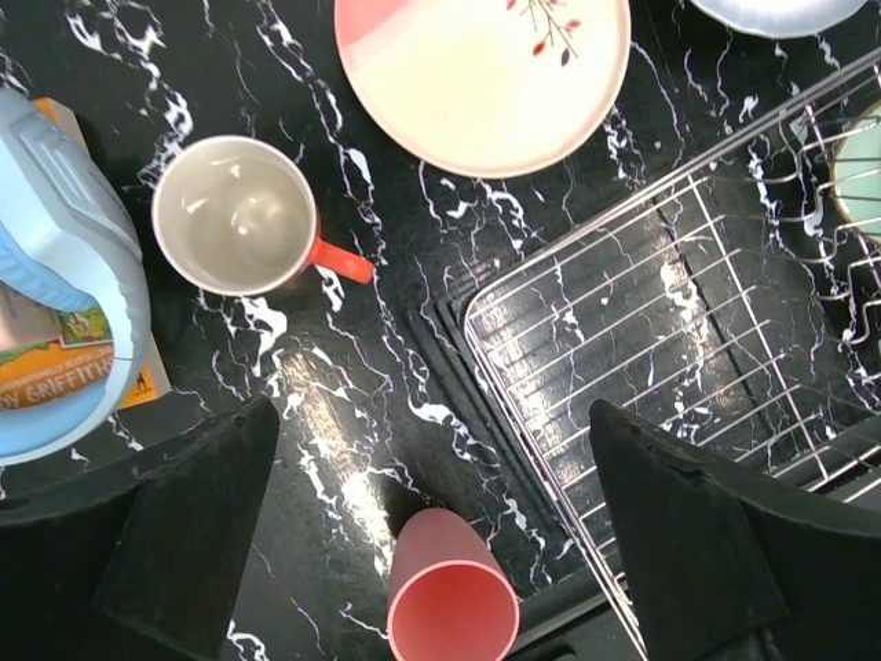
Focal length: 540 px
Is the gripper going to be short of the mug at pixel [234, 216] even after moving 31 cm in the direction it points? Reply YES or NO.
NO.
Sideways adjustment for the cup at pixel [450, 599] (centimetres)? Digits only. Count left as positive.
-0.7
How far forward along the approach axis does the cup at pixel [450, 599] sit relative to the gripper's fingertips (centimetres)? Digits only.
1.7
Which side of the fingers is the mug at pixel [234, 216] on, and how far over (centimetres)? Digits only. Count left as positive.
+14.1
